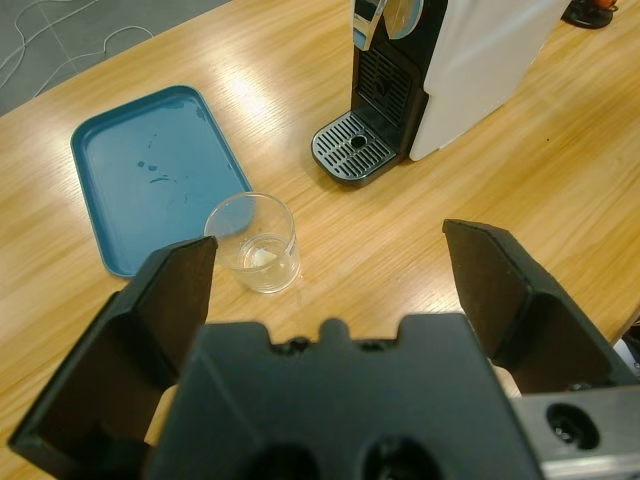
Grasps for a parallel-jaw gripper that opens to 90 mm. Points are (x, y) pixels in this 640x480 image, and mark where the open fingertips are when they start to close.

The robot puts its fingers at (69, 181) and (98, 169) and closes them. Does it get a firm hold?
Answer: Yes

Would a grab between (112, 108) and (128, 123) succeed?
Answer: Yes

